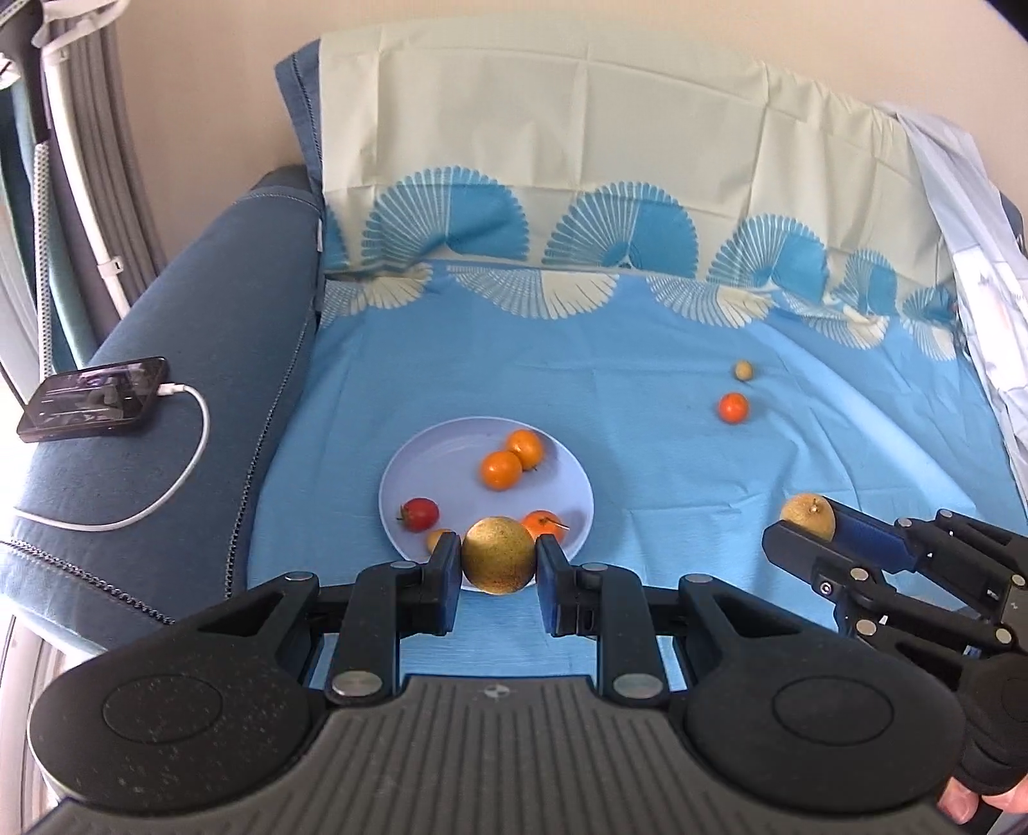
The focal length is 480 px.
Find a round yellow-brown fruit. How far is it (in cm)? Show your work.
Location: (498, 562)
Edge pixels: (498, 516), (498, 593)
Apparent size = 593 - 516 = 77 px
Real size ≈ 2.3 cm
Depth = focal length · real size / apparent size = 480 · 2.3 / 77 = 14.3 cm
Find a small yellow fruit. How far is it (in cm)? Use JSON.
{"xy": [744, 370], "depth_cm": 57.0}
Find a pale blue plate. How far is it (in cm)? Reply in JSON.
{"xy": [412, 476], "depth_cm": 44.1}
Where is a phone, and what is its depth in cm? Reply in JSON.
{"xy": [94, 399], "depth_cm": 27.2}
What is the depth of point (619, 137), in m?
0.596
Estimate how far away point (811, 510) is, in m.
0.161
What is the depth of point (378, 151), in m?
0.575
